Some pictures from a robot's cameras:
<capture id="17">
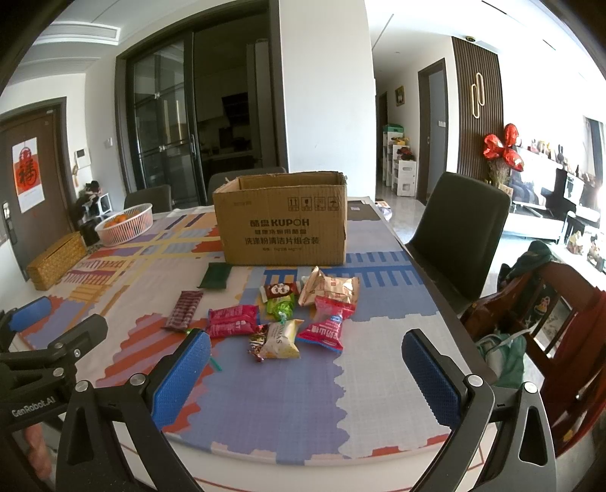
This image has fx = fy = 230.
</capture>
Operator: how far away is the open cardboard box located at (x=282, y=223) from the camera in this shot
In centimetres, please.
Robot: 39.1 cm.
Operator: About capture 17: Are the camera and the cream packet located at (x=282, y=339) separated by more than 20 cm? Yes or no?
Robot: Yes.
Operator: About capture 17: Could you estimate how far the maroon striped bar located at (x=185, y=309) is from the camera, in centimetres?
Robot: 33.0 cm.
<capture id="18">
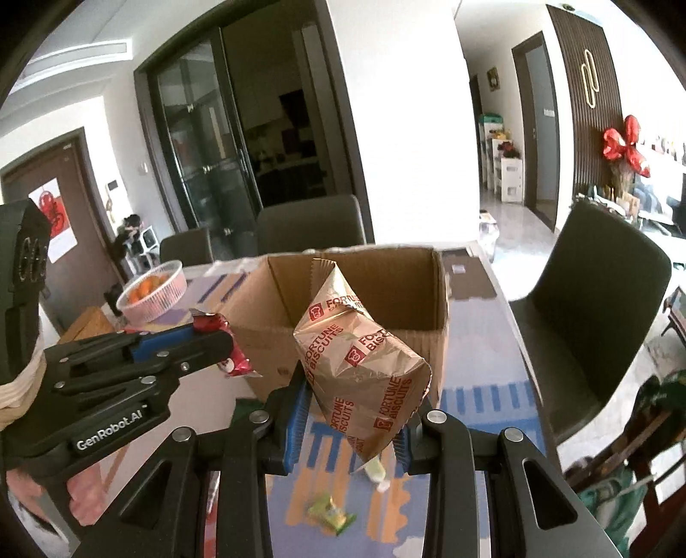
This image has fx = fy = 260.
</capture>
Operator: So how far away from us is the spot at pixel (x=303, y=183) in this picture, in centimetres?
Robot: 313.7 cm.
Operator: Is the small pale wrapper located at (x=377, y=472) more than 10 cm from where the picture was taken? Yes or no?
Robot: Yes.
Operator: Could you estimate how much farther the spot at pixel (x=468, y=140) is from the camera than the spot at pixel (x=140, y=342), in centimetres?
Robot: 91.0 cm.
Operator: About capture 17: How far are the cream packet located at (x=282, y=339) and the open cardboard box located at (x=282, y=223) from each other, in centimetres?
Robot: 20.5 cm.
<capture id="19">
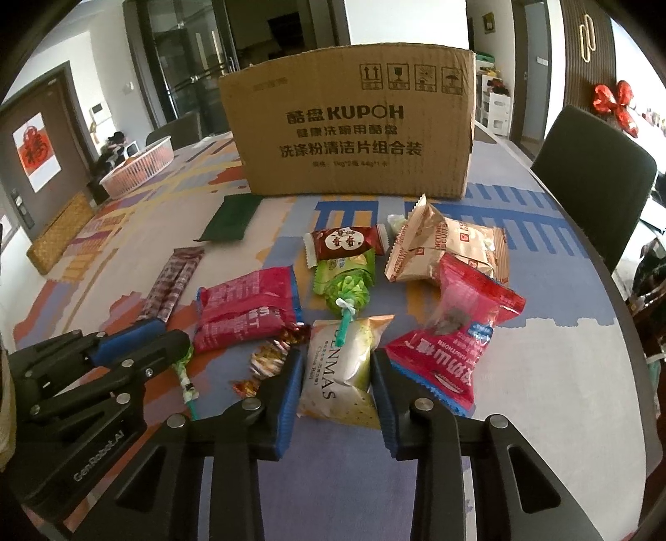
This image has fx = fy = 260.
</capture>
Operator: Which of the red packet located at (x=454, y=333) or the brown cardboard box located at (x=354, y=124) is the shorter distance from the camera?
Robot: The red packet.
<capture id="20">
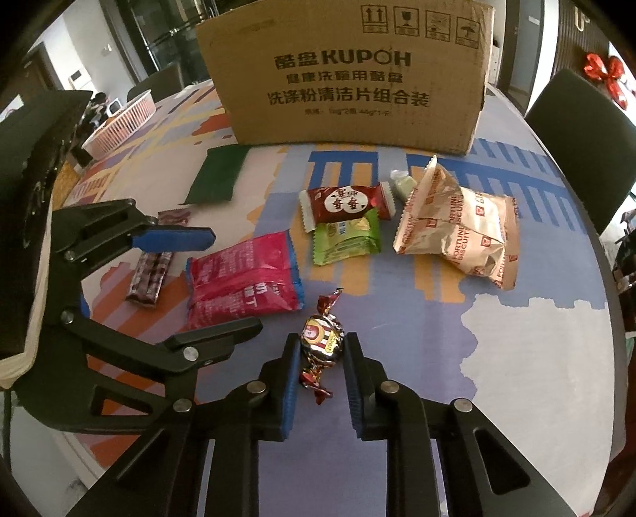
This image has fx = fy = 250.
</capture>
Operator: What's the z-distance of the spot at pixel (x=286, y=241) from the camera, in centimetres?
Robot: 15.5 cm.
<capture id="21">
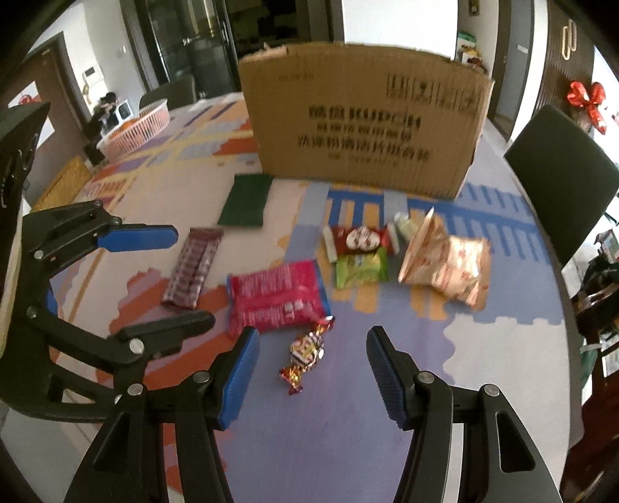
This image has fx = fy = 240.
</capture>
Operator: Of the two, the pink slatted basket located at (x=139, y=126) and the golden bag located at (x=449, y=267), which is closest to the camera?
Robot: The golden bag.
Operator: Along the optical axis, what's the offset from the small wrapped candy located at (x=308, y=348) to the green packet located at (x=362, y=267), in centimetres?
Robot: 3.1 cm.
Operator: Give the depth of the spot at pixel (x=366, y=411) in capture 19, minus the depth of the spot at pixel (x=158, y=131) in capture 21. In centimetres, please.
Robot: -38.7 cm.
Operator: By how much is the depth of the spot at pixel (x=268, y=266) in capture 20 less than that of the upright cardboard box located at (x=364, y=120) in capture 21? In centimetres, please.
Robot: 4.2 cm.
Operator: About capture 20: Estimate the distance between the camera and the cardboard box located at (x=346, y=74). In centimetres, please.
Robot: 14.9 cm.
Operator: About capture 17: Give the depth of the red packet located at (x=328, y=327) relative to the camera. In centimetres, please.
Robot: 26.9 cm.
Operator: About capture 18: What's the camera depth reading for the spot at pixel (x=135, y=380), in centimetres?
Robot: 7.7 cm.
